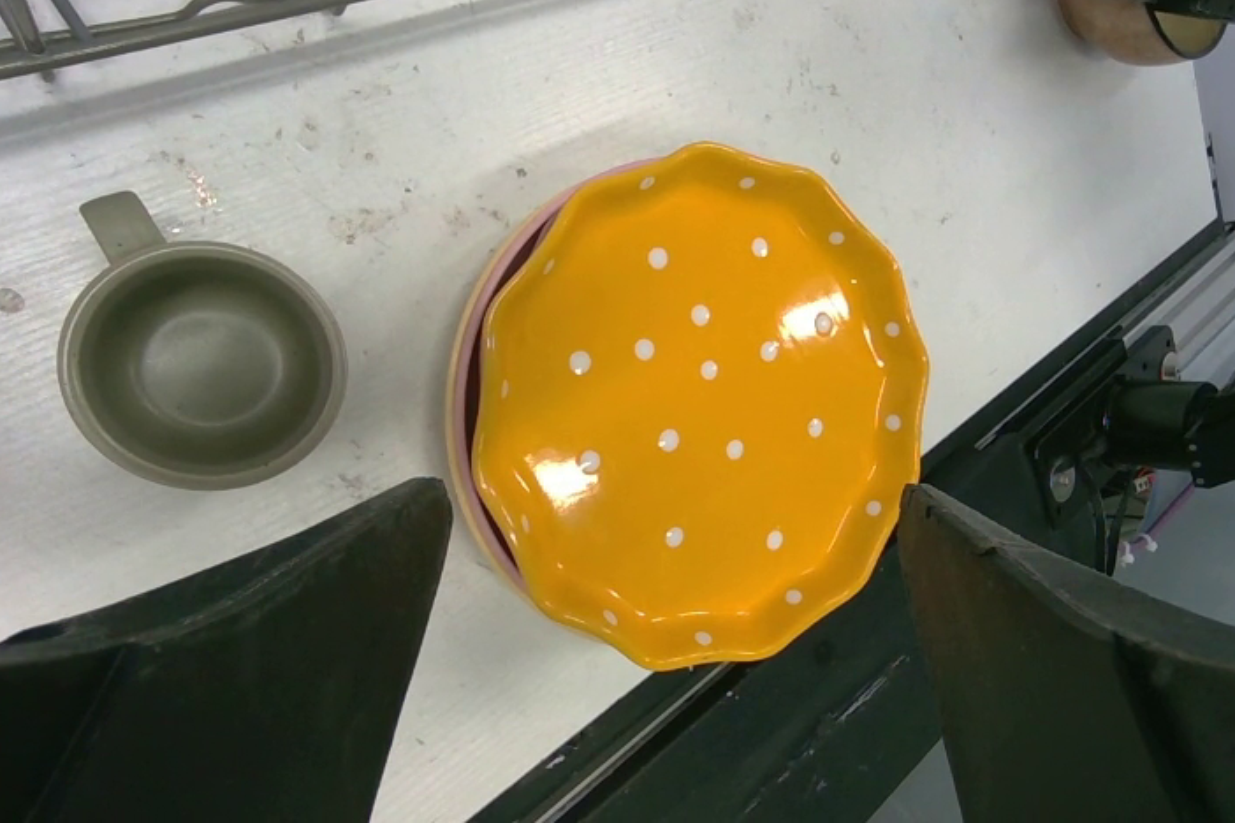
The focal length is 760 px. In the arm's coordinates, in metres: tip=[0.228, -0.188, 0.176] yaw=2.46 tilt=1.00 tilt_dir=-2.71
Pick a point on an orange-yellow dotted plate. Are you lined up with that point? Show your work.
Orange-yellow dotted plate: at (704, 366)
Spot straight below the gripper: (480, 452)
Offset right in the picture ≈ 0.089 m
Offset up in the picture ≈ 0.030 m
Picture right, in the arm's axes = (cos(yaw), sin(yaw)) = (cos(2.46), sin(2.46)) = (-0.777, 0.630)
Picture up, in the arm's axes = (-sin(yaw), cos(yaw)) = (-0.630, -0.777)
Move = offset right · picture right + offset up · picture up = 0.089 · (-0.777, 0.630) + 0.030 · (-0.630, -0.777) = (-0.088, 0.033) m
Goal = tip + move = (0.228, -0.188) + (-0.088, 0.033) = (0.140, -0.155) m
Length of the move = √((-0.088)² + 0.033²) = 0.094 m
Lined up (within 0.02 m)? 0.094 ≥ 0.02, so no
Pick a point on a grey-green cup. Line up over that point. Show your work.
Grey-green cup: at (201, 343)
Spot straight below the gripper: (480, 452)
Offset right in the picture ≈ -0.075 m
Offset up in the picture ≈ 0.034 m
Picture right, in the arm's axes = (cos(yaw), sin(yaw)) = (cos(2.46), sin(2.46)) = (-0.777, 0.630)
Picture up, in the arm's axes = (-sin(yaw), cos(yaw)) = (-0.630, -0.777)
Move = offset right · picture right + offset up · picture up = -0.075 · (-0.777, 0.630) + 0.034 · (-0.630, -0.777) = (0.037, -0.074) m
Goal = tip + move = (0.228, -0.188) + (0.037, -0.074) = (0.265, -0.262) m
Length of the move = √(0.037² + (-0.074)²) = 0.083 m
Lined up already (within 0.02 m)? 0.083 ≥ 0.02, so no
